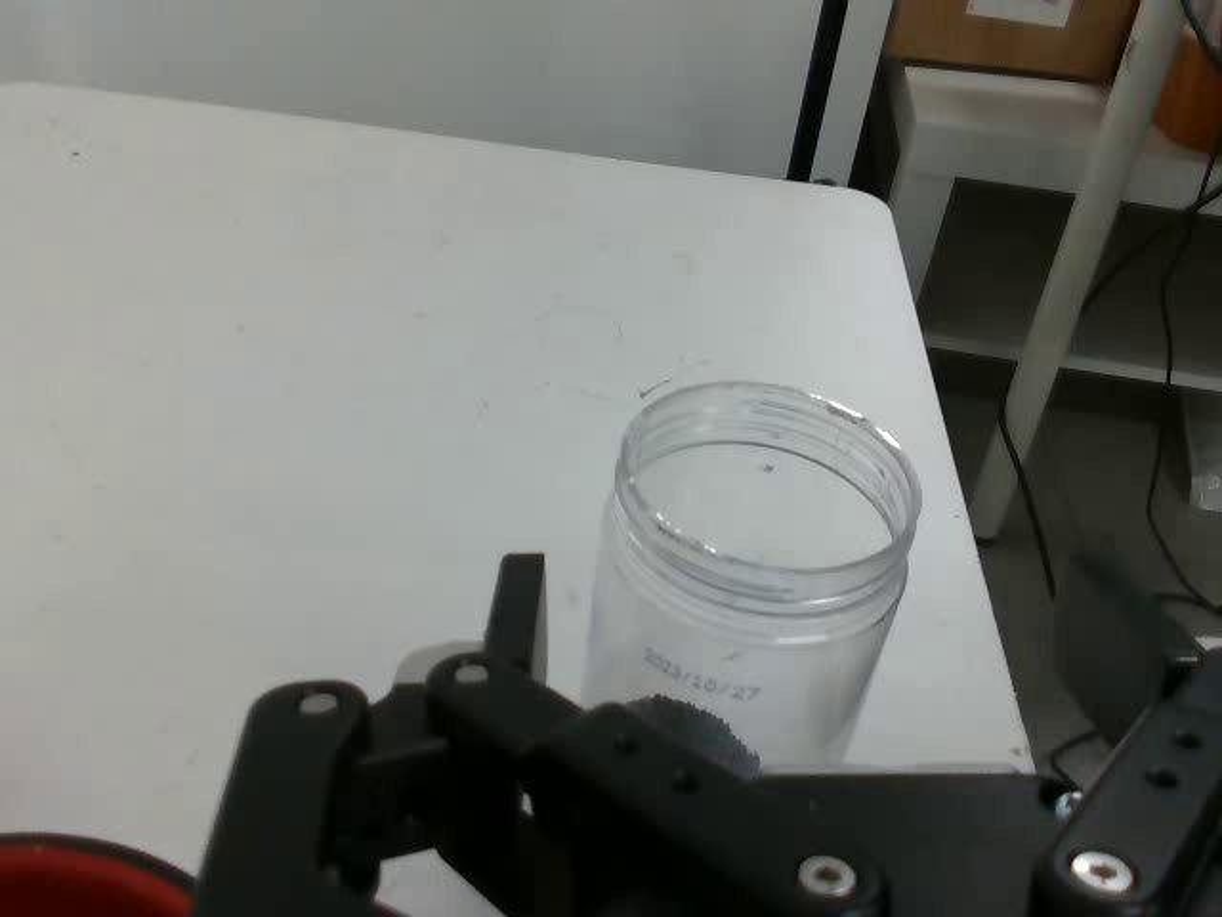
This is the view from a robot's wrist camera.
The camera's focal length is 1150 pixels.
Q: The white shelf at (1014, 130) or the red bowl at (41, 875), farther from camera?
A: That would be the white shelf.
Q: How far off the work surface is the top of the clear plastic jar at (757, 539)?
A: Its top is 0.178 m up.
